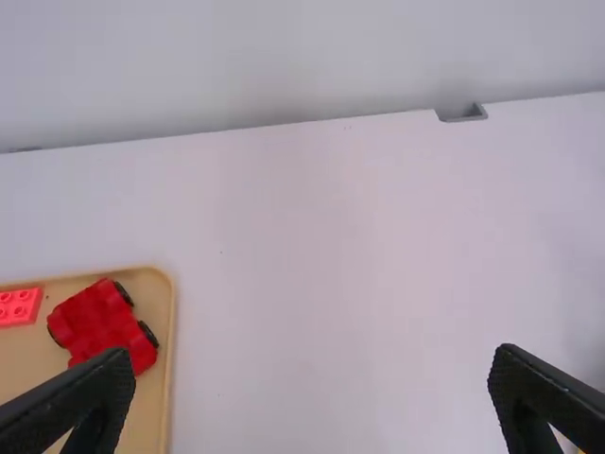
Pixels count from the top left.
### The gripper needs to line up with the tan tray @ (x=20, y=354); what side-to-side move does that take in centimeters?
Left 24.6cm

### Give the depth of the red car relative to the camera. Report lengths in centimeters.
29.7cm

### Given the gripper's current pointing direction, how far ahead of the fingertips is the tan tray in centimeters?
16.2cm

### If I wanted my jaws lined up with the red car, how far would I slide sideways in centimeters?
Left 17.3cm

